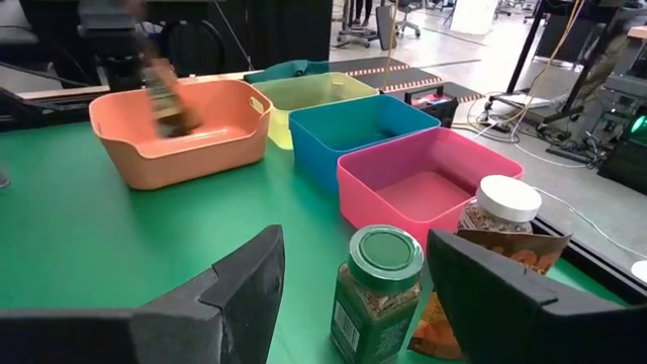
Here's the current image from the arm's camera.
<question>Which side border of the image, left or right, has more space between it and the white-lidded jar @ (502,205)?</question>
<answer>Left.</answer>
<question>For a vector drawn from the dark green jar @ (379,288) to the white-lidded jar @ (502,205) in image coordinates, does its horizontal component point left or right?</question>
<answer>Right.</answer>
